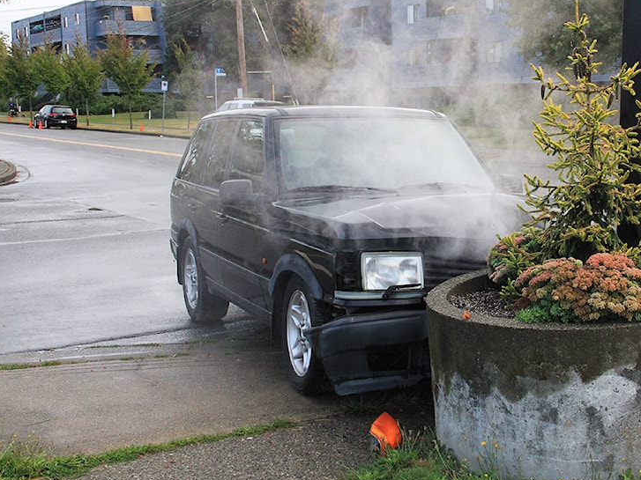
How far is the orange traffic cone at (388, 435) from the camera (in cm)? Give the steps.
Edge pixels: (380, 413), (395, 449)
Physical size ≈ 18.3 cm
Size in pixels = sqrt((395 - 380)^2 + (449 - 413)^2) = 39 px
Focal length ≈ 820 px
Depth = focal length * physical size / size in pixels = 820 * 18.3 / 39 = 384.8 cm
